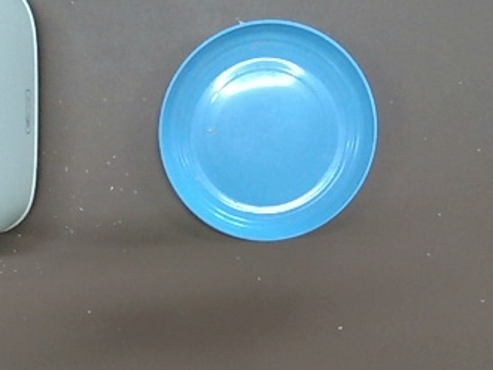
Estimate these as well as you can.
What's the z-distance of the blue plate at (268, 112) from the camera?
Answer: Approximately 53.6 cm.
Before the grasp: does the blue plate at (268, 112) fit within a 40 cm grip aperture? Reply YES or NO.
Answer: YES
